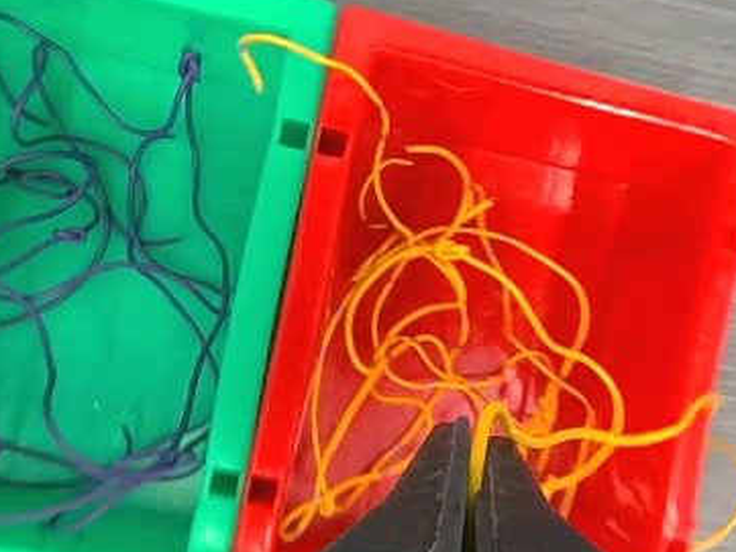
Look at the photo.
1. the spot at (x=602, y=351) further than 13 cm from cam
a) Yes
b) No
a) Yes
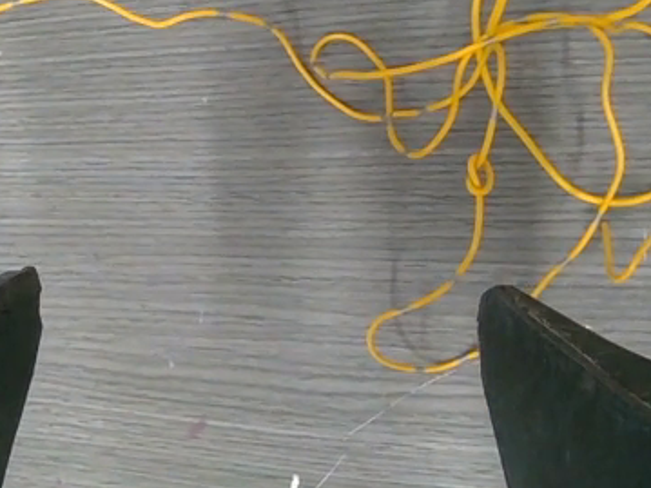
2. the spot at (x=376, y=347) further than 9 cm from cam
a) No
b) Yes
b) Yes
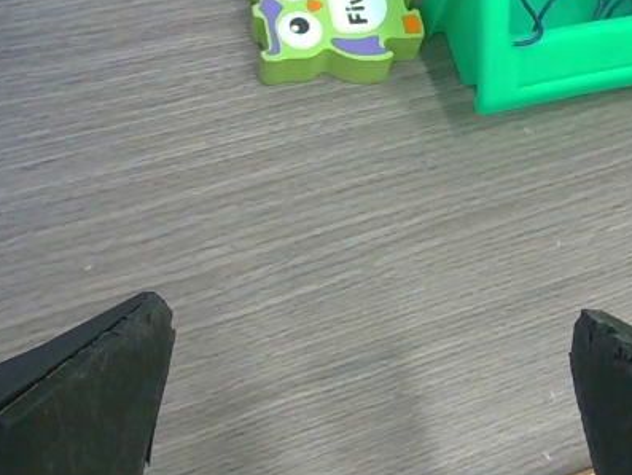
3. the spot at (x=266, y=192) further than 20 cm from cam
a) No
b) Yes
b) Yes
